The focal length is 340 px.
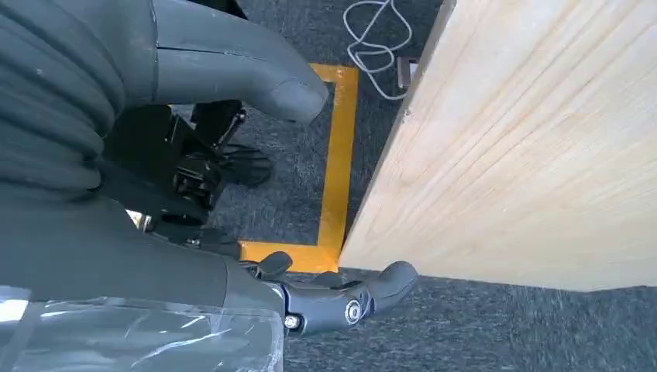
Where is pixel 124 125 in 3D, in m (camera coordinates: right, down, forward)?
(-0.176, -0.054, 0.286)

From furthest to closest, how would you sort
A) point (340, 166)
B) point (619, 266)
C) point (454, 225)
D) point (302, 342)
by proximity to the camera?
point (340, 166), point (302, 342), point (619, 266), point (454, 225)

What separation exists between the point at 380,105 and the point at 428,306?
551 millimetres

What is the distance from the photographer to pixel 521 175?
0.931 ft

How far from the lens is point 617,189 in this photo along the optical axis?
288 mm

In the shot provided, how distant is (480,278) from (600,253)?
0.299 metres

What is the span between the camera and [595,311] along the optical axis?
0.773 metres

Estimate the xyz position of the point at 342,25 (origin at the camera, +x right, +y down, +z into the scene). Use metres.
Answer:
(0.045, -0.531, 1.085)

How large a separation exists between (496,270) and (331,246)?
35.0cm

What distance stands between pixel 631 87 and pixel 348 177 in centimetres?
69.8

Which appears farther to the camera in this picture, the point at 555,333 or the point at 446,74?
the point at 555,333

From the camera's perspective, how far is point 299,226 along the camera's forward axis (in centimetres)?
80.5

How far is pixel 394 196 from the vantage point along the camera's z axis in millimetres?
352

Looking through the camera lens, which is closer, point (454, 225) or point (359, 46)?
point (454, 225)

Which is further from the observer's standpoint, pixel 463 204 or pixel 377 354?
pixel 377 354

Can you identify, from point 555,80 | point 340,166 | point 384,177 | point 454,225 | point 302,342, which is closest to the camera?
point 555,80

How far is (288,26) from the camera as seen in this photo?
106.6 centimetres

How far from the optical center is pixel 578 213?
1.141 feet

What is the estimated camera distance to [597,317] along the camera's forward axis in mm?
768

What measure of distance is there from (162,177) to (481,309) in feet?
2.369

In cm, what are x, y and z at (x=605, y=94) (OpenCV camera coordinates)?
(15.4, -5.3, 18.5)

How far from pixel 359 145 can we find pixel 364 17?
49.2 cm

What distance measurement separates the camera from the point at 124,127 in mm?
286
